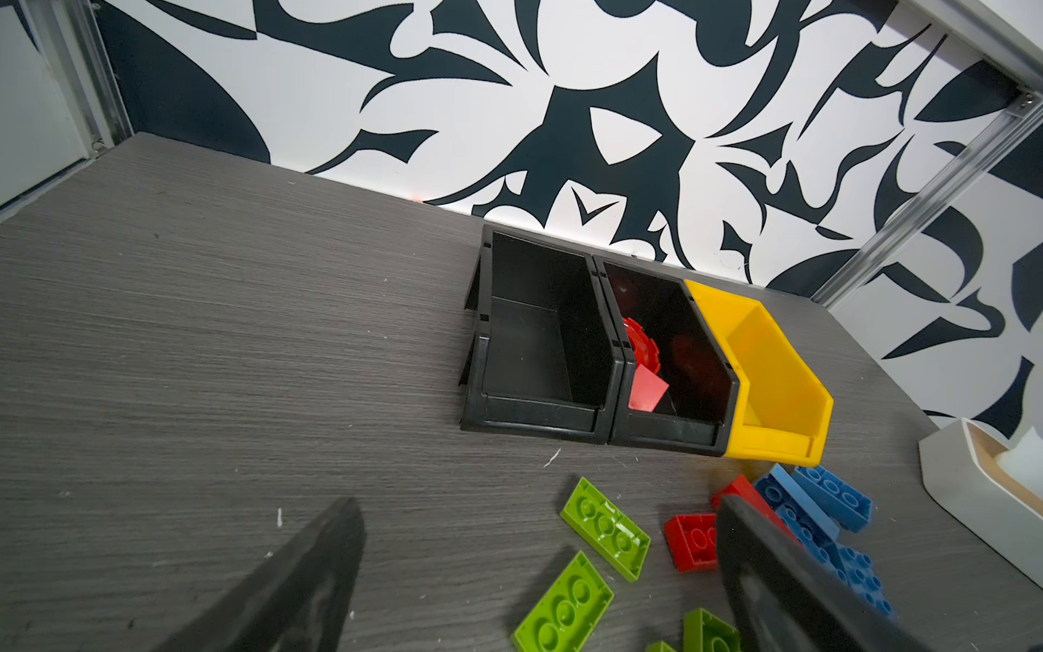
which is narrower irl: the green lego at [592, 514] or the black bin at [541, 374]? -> green lego
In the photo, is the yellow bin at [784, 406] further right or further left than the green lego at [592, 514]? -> right
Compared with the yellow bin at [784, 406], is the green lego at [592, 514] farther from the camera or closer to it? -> closer
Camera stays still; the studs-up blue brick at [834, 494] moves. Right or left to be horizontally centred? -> left
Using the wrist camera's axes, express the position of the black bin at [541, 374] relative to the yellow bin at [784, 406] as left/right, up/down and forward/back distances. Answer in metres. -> left 0.27, up 0.04, back 0.04
